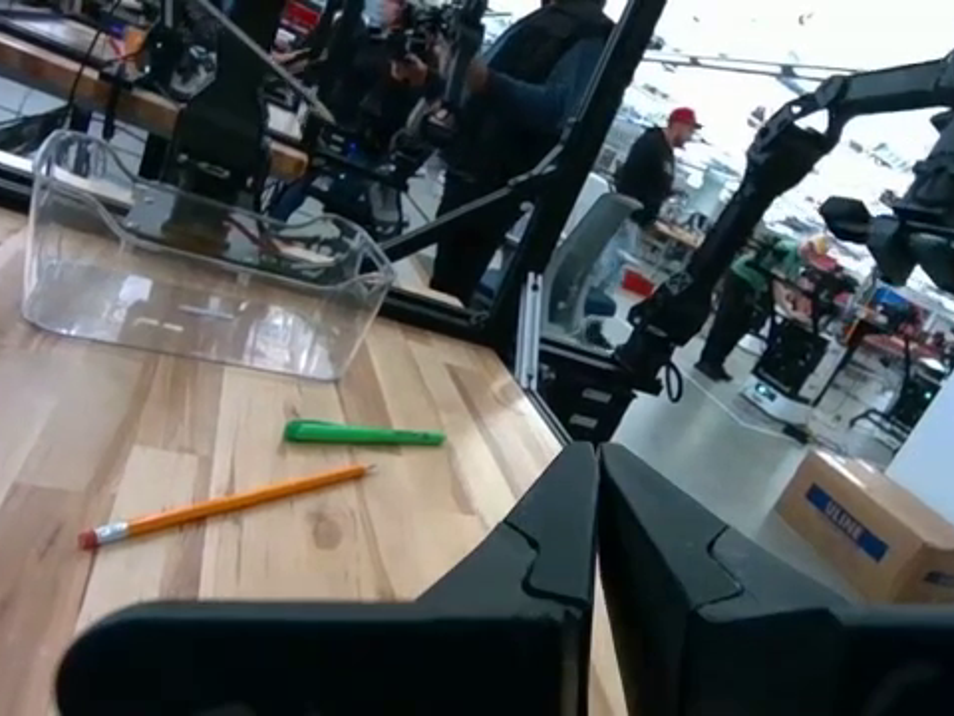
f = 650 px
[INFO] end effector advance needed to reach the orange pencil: 0.193 m.
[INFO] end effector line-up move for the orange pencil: 0.204 m left, 0.136 m down.
